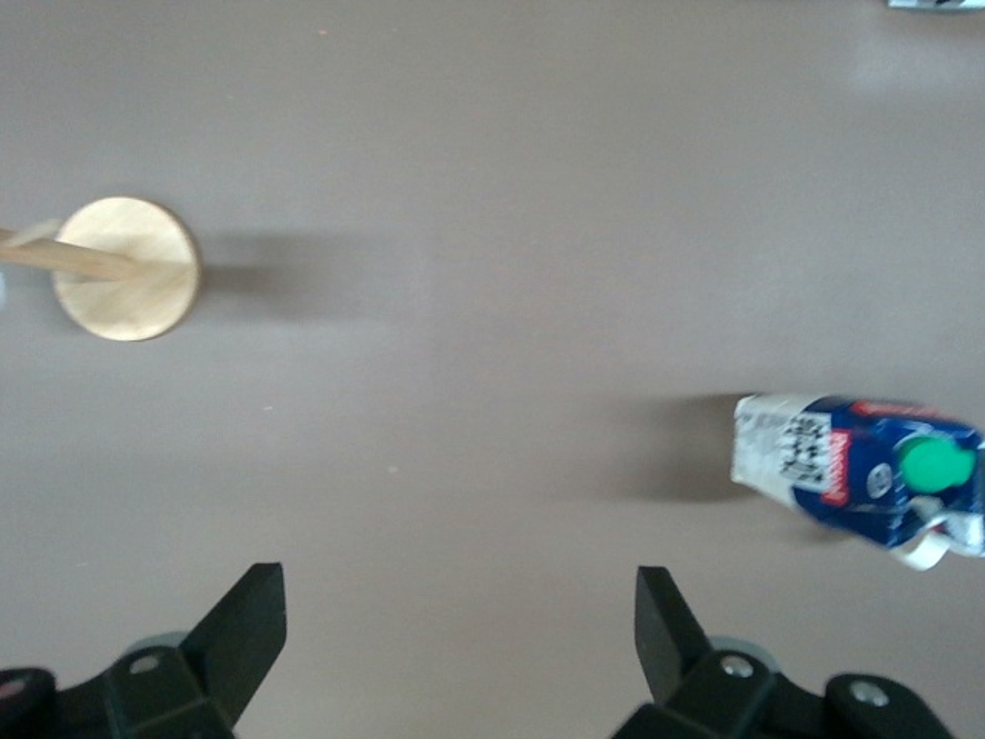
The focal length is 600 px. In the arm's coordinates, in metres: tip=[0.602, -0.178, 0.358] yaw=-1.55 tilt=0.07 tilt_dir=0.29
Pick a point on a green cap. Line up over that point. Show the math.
Green cap: at (934, 465)
Where the gripper would land: (494, 437)
Offset right in the image ≈ 0.250 m
Offset up in the image ≈ 0.004 m
Image right, in the arm's axes = (cos(yaw), sin(yaw)) = (cos(-1.55), sin(-1.55)) = (0.021, -1.000)
Image up, in the arm's axes = (-sin(yaw), cos(yaw)) = (1.000, 0.021)
Move = offset right × image right + offset up × image up = 0.250 × (0.021, -1.000) + 0.004 × (1.000, 0.021) = (0.009, -0.250) m
New position = tip + move = (0.602, -0.178) + (0.009, -0.250) = (0.611, -0.428) m
Length of the move = √(0.009² + (-0.250)²) = 0.250 m
Lined up to begin with (within 0.02 m)? 0.250 ≥ 0.02, so no
